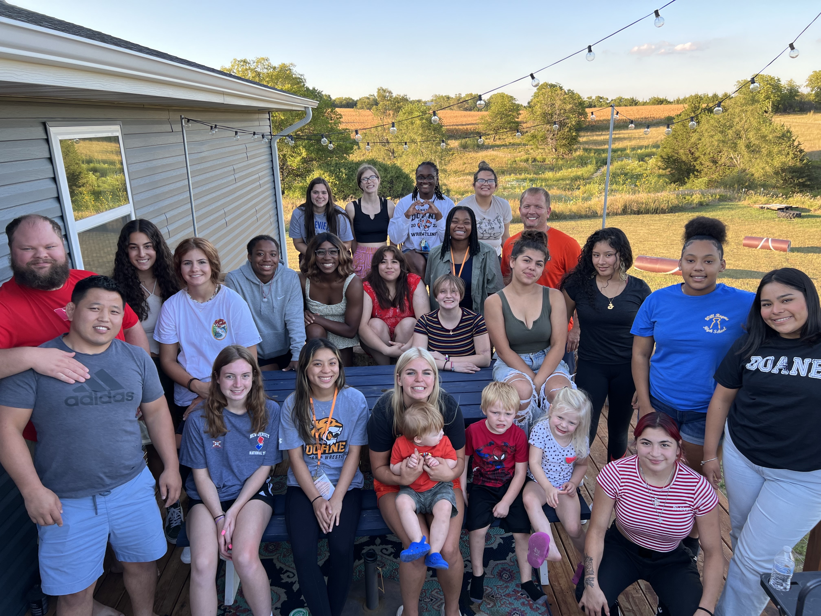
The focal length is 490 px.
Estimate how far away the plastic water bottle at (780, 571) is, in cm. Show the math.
Edge pixels: (788, 546), (778, 590)
Physical size ≈ 16.2 cm
Size in pixels = √((788 - 778)² + (590 - 546)²) = 45 px
Depth = focal length × physical size / size in pixels = 490 × 16.2 / 45 = 176.4 cm
